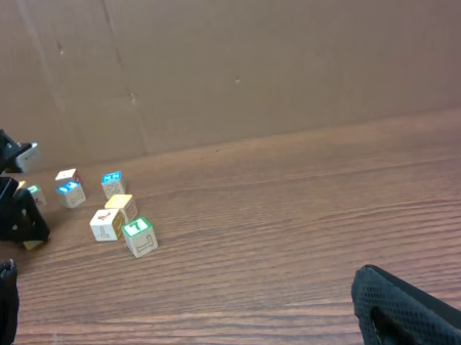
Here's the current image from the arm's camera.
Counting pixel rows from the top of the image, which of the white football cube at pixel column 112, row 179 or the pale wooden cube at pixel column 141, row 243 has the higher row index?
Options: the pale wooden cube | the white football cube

the pale wooden cube

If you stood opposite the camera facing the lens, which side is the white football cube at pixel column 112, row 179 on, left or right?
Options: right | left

right

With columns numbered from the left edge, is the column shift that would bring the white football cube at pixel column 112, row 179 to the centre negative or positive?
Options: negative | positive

positive

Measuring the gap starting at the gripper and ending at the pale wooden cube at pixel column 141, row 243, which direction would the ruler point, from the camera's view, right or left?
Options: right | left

left

